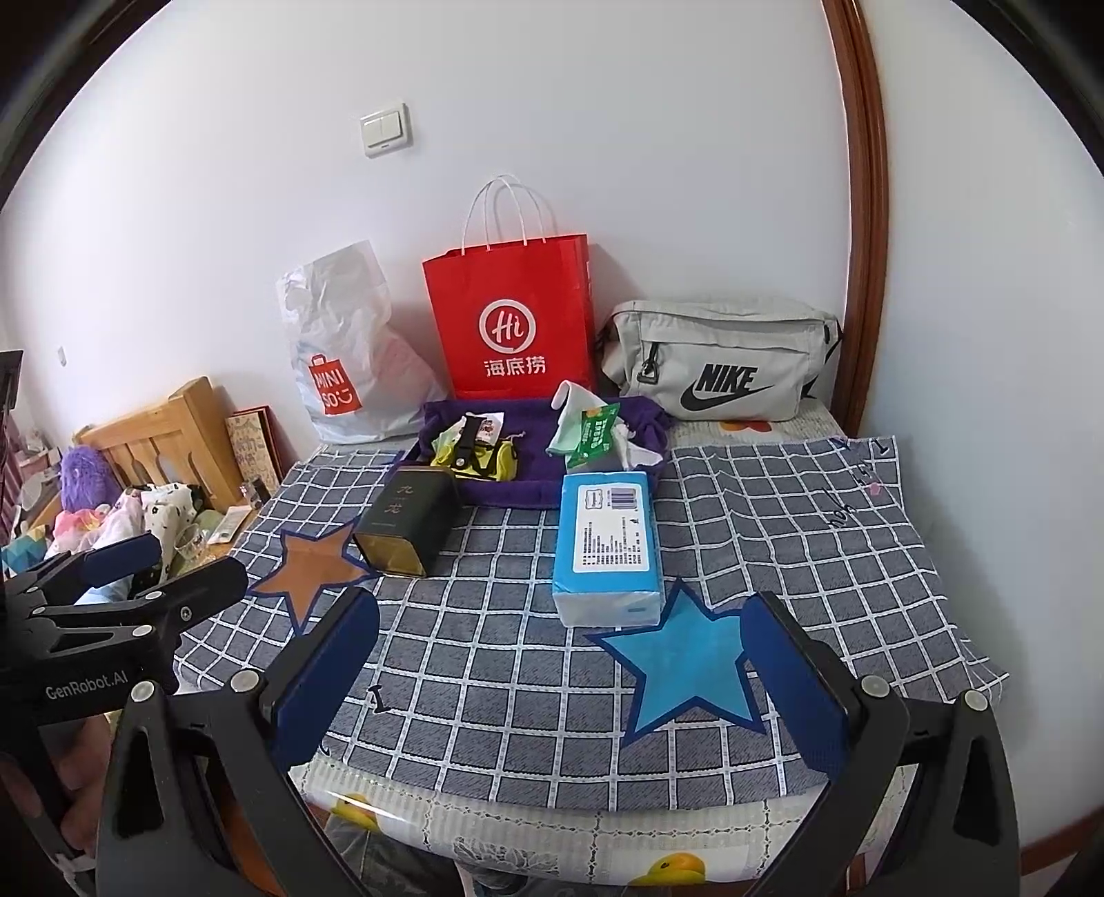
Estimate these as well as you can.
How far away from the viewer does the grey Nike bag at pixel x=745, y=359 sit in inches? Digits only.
22.3
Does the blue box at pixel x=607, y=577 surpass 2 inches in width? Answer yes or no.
yes
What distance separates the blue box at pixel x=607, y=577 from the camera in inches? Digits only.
13.4
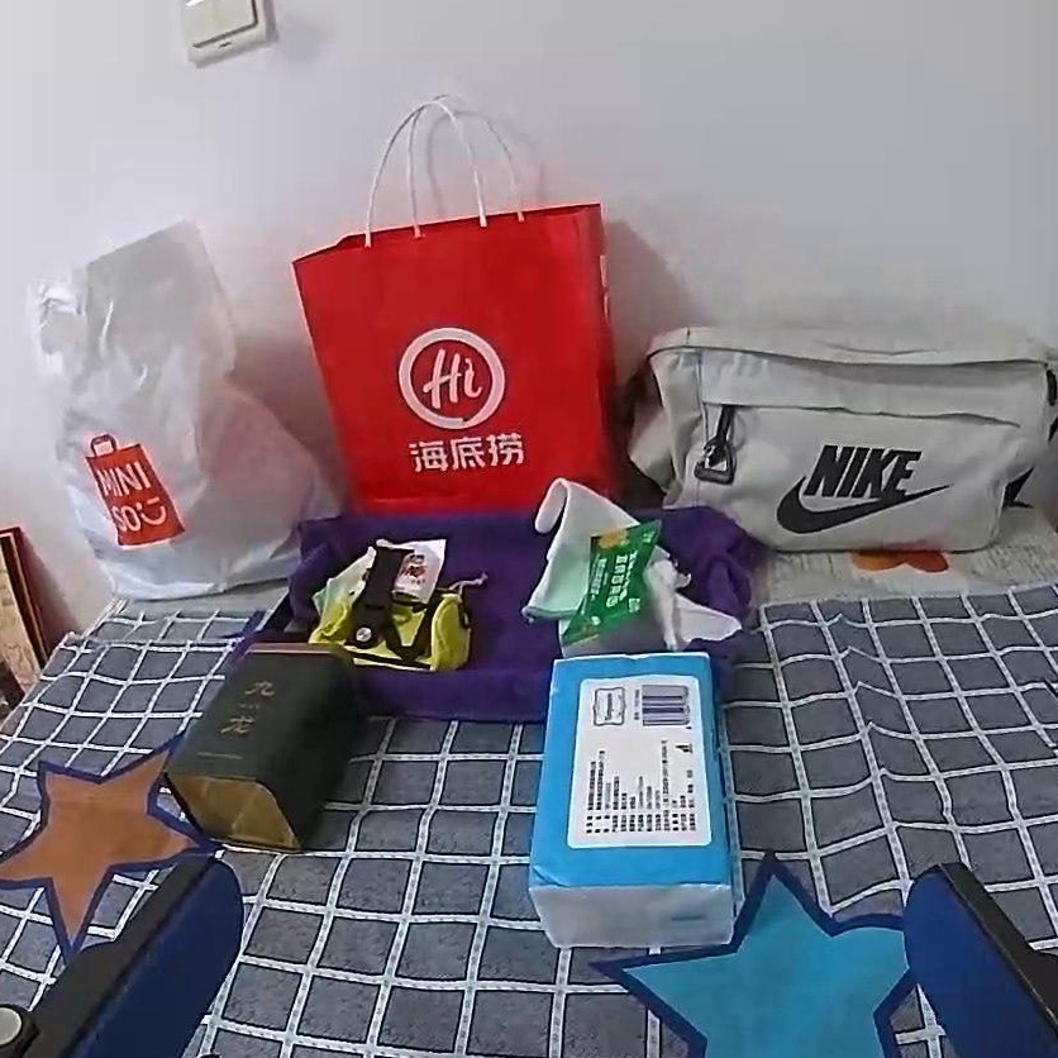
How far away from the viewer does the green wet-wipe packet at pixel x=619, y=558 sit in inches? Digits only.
21.1
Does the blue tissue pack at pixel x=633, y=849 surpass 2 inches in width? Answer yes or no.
yes
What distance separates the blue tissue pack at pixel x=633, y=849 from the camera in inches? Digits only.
13.2
